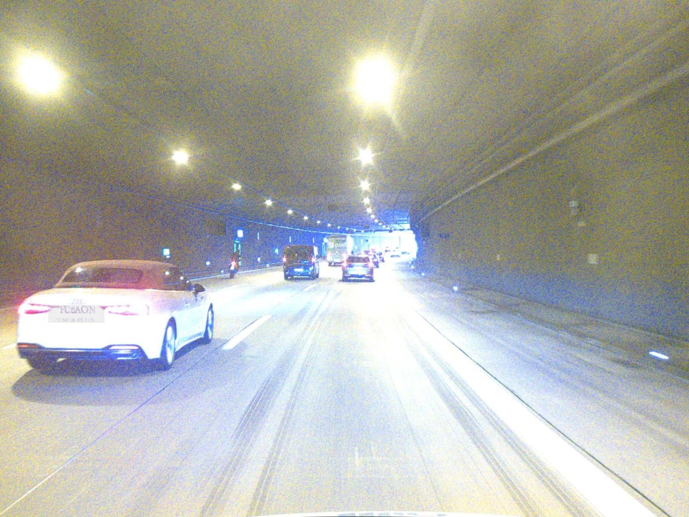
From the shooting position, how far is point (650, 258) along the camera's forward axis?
12377 millimetres

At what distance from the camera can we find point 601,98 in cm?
1348

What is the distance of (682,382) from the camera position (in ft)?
27.9

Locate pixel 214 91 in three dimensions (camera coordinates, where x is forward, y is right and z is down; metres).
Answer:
(15.89, -2.97, -3.64)

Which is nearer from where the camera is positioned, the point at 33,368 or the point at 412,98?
the point at 33,368

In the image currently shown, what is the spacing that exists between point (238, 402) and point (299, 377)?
1497 millimetres

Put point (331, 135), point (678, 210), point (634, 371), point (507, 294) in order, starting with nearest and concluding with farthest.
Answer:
point (634, 371) < point (678, 210) < point (331, 135) < point (507, 294)

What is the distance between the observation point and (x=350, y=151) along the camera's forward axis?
1007 inches

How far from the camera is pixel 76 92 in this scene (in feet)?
51.3

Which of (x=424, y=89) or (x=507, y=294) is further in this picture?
(x=507, y=294)

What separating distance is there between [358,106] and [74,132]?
27.9 feet

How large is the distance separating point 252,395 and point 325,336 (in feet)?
18.2

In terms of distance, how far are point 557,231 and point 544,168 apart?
1.93 meters

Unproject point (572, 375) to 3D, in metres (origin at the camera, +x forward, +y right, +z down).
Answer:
(8.94, 2.95, 1.44)

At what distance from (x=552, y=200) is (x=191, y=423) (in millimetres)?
13976

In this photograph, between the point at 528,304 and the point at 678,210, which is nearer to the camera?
the point at 678,210

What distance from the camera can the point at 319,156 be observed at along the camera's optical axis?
26.9 metres

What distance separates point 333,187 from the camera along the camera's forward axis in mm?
40129

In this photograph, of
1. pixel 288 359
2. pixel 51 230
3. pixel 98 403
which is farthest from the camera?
pixel 51 230

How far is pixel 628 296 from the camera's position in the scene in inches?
527

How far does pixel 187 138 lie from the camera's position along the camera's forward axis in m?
22.0

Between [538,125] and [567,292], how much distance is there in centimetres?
397

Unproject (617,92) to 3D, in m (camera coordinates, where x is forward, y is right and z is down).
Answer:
(13.56, 5.36, -3.11)
